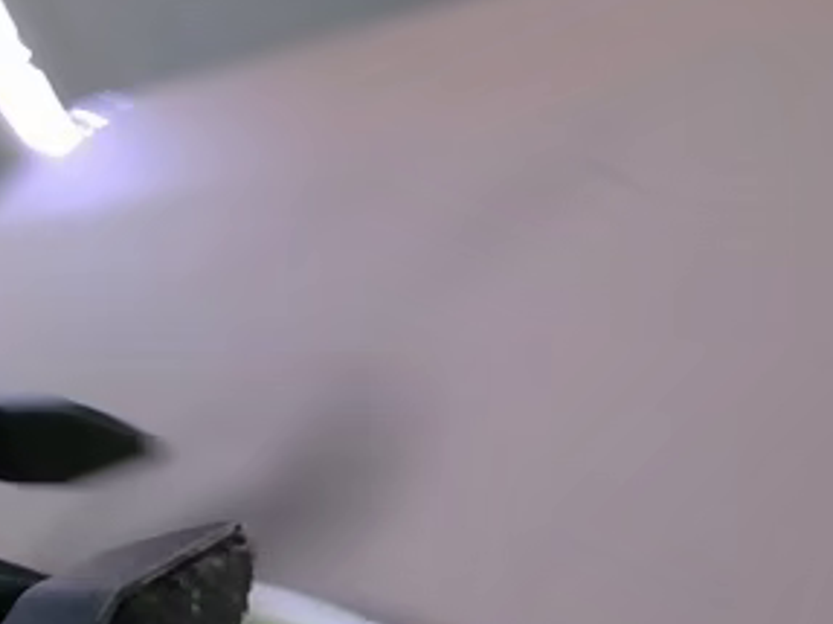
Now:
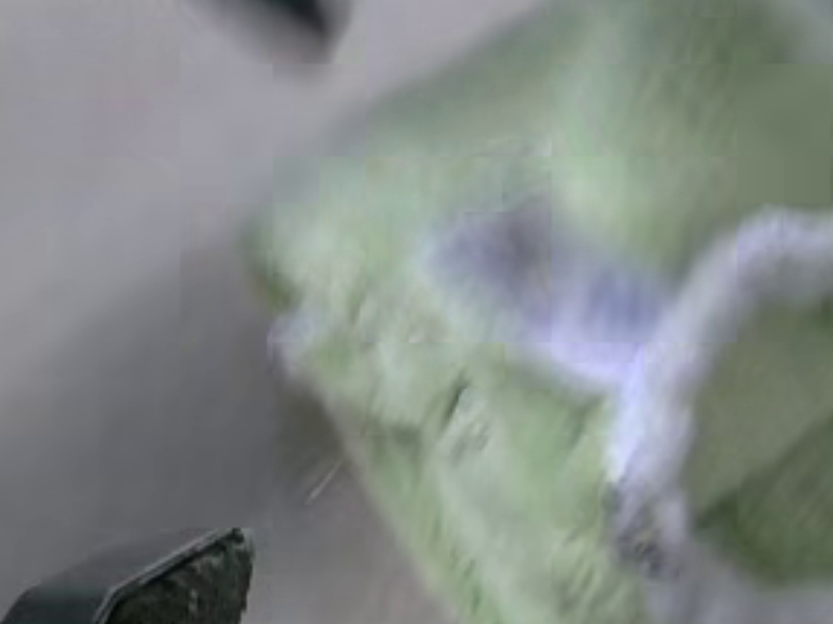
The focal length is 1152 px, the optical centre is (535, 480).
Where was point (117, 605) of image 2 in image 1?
on the gripper
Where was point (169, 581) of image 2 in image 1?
on the gripper
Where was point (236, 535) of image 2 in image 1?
on the gripper
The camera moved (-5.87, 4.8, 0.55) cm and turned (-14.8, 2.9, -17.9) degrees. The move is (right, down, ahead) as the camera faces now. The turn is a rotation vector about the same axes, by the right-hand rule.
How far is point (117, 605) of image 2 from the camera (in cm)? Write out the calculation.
Same point in image 1: it moves with the camera, so can't triangulate
Estimated depth ≈ 7.5 cm
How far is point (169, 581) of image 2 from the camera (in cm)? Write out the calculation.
Same point in image 1: it moves with the camera, so can't triangulate
Estimated depth ≈ 8.3 cm
